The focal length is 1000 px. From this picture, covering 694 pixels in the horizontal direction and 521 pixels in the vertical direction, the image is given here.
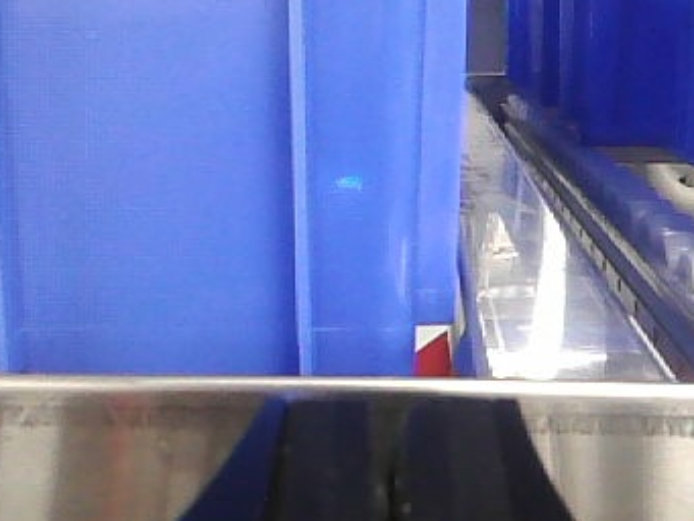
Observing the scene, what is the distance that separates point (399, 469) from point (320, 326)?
0.496 feet

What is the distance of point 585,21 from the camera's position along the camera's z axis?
2.196 ft

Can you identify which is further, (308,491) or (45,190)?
(45,190)

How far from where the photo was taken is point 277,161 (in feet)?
0.749

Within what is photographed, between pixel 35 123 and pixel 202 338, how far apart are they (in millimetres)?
63

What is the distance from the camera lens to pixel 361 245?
0.237 metres

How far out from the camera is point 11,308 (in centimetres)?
23.6

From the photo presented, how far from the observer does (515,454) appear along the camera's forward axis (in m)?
0.094

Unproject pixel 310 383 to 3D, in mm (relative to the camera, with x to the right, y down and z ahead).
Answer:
(-8, 28, 233)

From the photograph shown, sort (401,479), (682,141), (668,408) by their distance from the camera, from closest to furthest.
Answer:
1. (401,479)
2. (668,408)
3. (682,141)

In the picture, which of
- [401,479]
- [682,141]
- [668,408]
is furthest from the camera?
[682,141]

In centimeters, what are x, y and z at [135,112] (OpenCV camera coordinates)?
(-4.7, -3.3, 22.5)

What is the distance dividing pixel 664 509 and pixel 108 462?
12.3cm

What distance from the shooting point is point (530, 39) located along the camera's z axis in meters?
0.840

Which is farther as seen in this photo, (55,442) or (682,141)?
(682,141)

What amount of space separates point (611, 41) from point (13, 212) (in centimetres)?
51.7

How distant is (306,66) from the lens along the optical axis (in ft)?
0.720

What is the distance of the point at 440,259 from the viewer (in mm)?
249

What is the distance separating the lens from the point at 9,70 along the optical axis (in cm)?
22.2

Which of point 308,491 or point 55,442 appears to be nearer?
point 308,491

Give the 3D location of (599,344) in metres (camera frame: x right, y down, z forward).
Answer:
(0.067, 0.022, 0.267)

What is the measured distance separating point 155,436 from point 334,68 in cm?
9.1

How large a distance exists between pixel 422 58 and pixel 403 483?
15.1 cm
